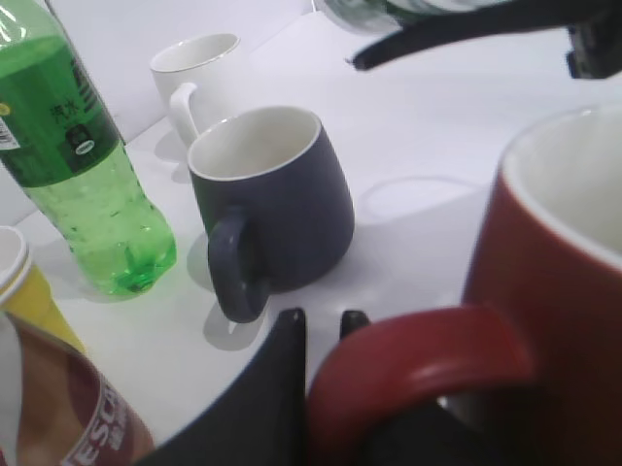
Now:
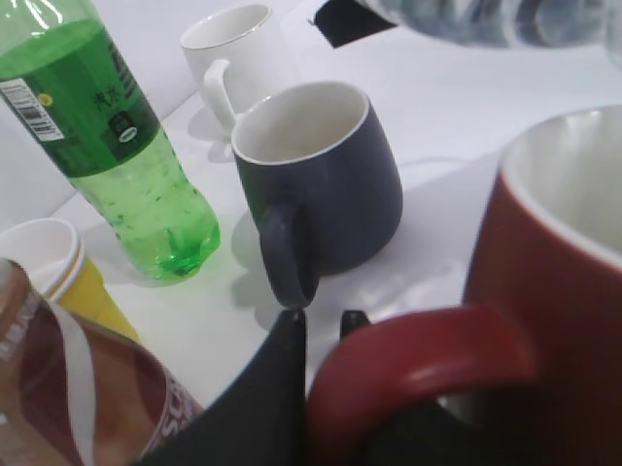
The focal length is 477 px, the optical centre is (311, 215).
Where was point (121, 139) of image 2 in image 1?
[78, 151]
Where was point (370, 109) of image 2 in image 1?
[322, 130]
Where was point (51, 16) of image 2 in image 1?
[15, 30]
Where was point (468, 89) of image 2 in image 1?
[424, 122]
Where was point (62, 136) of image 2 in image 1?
[18, 145]
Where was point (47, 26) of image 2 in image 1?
[9, 39]
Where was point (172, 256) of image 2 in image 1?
[126, 272]
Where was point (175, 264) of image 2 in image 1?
[129, 280]
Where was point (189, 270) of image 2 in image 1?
[142, 286]
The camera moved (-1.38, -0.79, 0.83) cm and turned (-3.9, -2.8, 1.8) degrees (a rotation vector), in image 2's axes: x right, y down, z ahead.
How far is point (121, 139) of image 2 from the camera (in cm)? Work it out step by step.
In image 1: (78, 151)
Lens distortion: small
With the camera's turn undone = (78, 151) rotated by (3.9, 2.8, -1.8) degrees = (102, 126)
Shift in x = 102 - 121 = -19 px
Pixels from centre = 102 - 311 = -209 px
Depth = (focal length × move right - pixels from centre × move ahead) / shift = (477 × (-1.38) - (-209) × 0.83) / (-19) = (-658.26 - (-173.47)) / (-19) = -484.79 / (-19) = 25.5 cm
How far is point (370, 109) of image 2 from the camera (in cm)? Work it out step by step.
In image 1: (322, 130)
Lens distortion: small
With the camera's turn undone = (322, 130) rotated by (3.9, 2.8, -1.8) degrees = (342, 95)
Shift in x = 342 - 370 = -28 px
Pixels from centre = 342 - 311 = 31 px
Depth = (focal length × move right - pixels from centre × move ahead) / shift = (477 × (-1.38) - 31 × 0.83) / (-28) = (-658.26 - 25.73) / (-28) = -683.99 / (-28) = 24.4 cm
